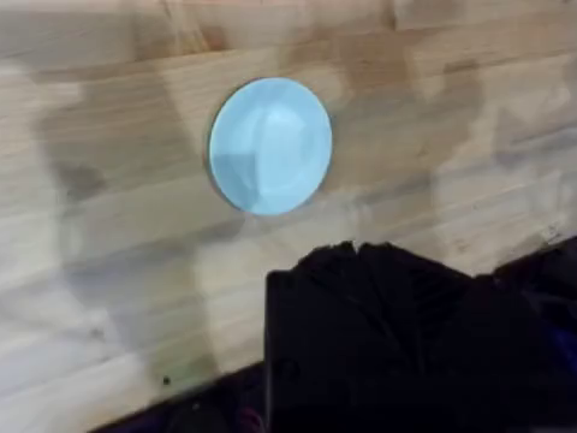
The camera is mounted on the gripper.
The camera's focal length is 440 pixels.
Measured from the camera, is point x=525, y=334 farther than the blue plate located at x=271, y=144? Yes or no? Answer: No.
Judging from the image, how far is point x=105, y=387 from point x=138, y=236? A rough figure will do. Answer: I'd say 14 centimeters.
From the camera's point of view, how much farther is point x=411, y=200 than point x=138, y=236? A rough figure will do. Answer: 13 centimeters behind.
